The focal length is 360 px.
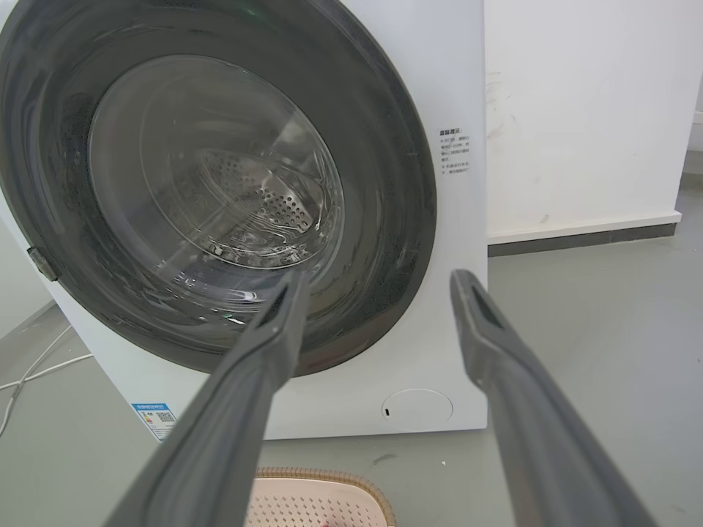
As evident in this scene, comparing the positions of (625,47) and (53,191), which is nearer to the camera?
(53,191)

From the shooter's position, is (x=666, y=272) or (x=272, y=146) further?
(x=666, y=272)

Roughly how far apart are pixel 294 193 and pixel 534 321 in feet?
2.108

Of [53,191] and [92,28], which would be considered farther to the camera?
[53,191]

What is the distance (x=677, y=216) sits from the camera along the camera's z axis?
36.91 inches

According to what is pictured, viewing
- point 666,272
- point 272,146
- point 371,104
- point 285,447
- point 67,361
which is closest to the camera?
point 371,104

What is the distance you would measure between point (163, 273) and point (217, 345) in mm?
123

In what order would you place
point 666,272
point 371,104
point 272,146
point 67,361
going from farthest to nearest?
point 67,361 → point 666,272 → point 272,146 → point 371,104

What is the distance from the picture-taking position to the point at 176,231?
507mm

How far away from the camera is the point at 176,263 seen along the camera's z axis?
0.507 metres

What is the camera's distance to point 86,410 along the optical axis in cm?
87.0

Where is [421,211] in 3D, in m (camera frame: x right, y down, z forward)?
(0.068, -0.052, 0.350)

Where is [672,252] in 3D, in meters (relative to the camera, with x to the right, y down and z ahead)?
(0.860, -0.030, 0.897)

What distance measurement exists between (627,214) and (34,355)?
1.803m

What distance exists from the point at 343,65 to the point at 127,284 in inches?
15.50

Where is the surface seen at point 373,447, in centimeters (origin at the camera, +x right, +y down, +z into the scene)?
(3.8, 32.2, 62.9)

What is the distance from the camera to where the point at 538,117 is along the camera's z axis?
85.6cm

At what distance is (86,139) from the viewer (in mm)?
410

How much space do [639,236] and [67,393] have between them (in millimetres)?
1612

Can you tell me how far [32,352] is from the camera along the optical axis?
1.140 metres

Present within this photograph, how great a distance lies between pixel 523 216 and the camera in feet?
3.250

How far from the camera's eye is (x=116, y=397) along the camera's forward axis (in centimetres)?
88.9

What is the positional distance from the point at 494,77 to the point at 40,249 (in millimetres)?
914
